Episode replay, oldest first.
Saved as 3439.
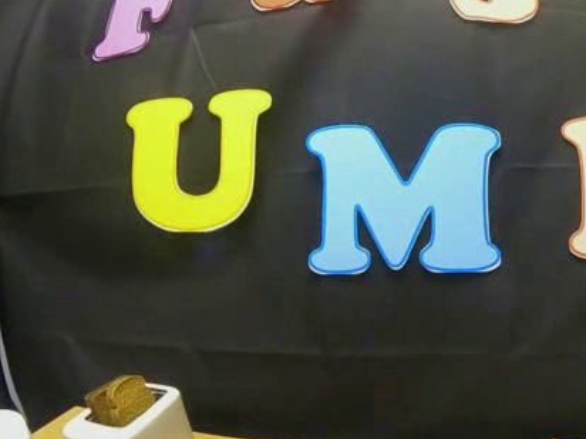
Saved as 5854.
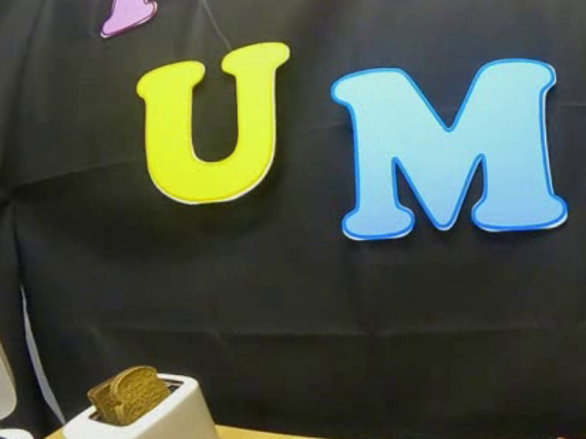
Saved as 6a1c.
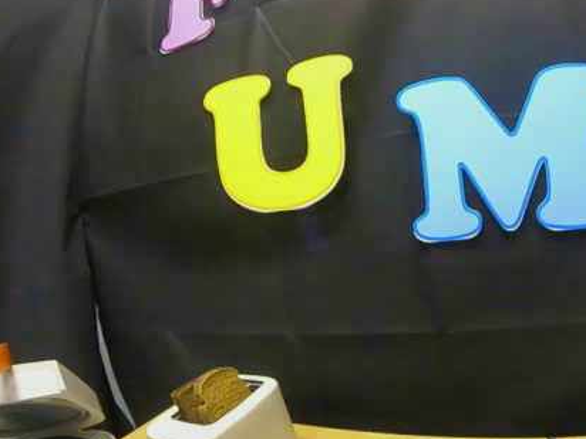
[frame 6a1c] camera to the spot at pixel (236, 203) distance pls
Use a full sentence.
The distance from the camera to the spot at pixel (236, 203) is 85.6 cm.
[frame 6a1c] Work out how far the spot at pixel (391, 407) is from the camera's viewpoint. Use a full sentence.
The depth of the spot at pixel (391, 407) is 72.0 cm.
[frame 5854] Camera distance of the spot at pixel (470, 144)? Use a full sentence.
The camera sees the spot at pixel (470, 144) at a depth of 61.1 cm.
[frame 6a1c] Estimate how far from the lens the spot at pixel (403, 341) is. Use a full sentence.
Looking through the camera, the spot at pixel (403, 341) is about 70.6 cm away.
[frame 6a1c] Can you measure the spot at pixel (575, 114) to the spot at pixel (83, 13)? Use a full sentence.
The Euclidean distance from the spot at pixel (575, 114) to the spot at pixel (83, 13) measures 130.1 cm.
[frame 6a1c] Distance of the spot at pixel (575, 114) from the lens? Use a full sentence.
The distance from the camera to the spot at pixel (575, 114) is 56.5 cm.
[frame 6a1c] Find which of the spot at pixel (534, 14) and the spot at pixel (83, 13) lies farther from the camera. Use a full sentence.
From the camera's viewpoint, the farther of the spot at pixel (534, 14) and the spot at pixel (83, 13) is the spot at pixel (83, 13).
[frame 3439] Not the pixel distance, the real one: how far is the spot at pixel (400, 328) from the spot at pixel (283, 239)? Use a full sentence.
The estimated distance from the spot at pixel (283, 239) to the spot at pixel (400, 328) is 26.8 cm.
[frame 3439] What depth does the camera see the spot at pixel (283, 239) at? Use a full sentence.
By my estimate, the spot at pixel (283, 239) is 80.8 cm from the camera.
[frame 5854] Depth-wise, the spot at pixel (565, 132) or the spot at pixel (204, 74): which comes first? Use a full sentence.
When the spot at pixel (565, 132) and the spot at pixel (204, 74) are compared by distance to the camera, the closer is the spot at pixel (565, 132).
